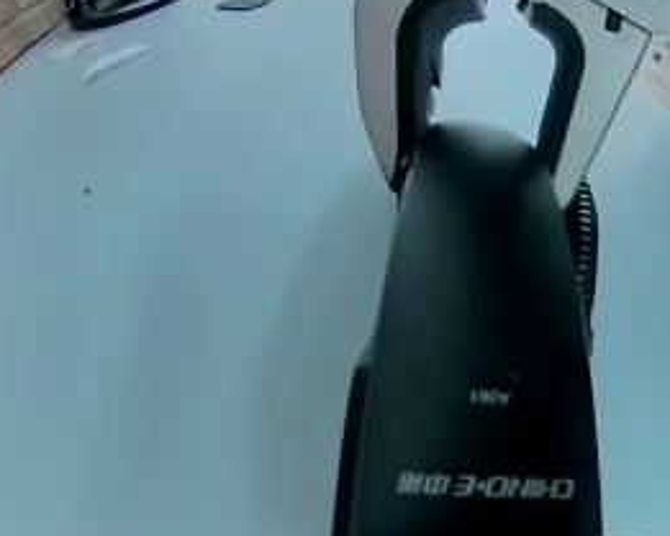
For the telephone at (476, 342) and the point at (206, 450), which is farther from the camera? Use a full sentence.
Between the telephone at (476, 342) and the point at (206, 450), the one lying at greater depth is the point at (206, 450).
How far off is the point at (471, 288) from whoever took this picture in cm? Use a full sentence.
Looking through the camera, the point at (471, 288) is about 9.9 centimeters away.
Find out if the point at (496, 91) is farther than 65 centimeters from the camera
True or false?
false
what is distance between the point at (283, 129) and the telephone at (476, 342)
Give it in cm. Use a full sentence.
Taking depth into account, the point at (283, 129) and the telephone at (476, 342) are 20.4 centimeters apart.
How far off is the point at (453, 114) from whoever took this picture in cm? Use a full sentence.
From where the picture was taken, the point at (453, 114) is about 25.1 centimeters away.
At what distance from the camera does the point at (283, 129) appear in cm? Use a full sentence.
The point at (283, 129) has a depth from the camera of 25.1 centimeters.
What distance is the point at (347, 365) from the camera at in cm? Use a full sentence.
Relative to the camera, the point at (347, 365) sits at a depth of 14.4 centimeters.
